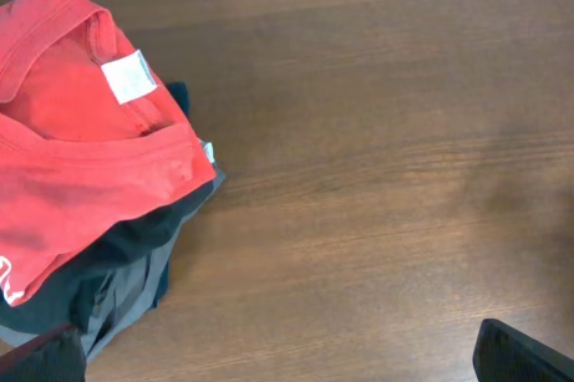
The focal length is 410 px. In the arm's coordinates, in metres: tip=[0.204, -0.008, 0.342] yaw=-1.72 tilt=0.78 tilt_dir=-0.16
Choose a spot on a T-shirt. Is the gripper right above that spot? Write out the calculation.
T-shirt: pixel (41, 144)
Where the gripper would land: (276, 338)
Error right in the image: about -0.177 m
Error up in the image: about 0.134 m
Image right, in the arm's axes = (cos(yaw), sin(yaw)) = (cos(-1.72), sin(-1.72)) = (-0.149, -0.989)
Image up, in the arm's axes = (-sin(yaw), cos(yaw)) = (0.989, -0.149)
Move = error right * image right + error up * image up = -0.177 * (-0.149, -0.989) + 0.134 * (0.989, -0.149) = (0.159, 0.155) m
Target = tip + move = (0.204, -0.008) + (0.159, 0.155) = (0.363, 0.147) m
Distance to move = sqrt(0.159^2 + 0.155^2) = 0.222 m
Lined up (within 0.02 m)? 0.222 >= 0.02, so no
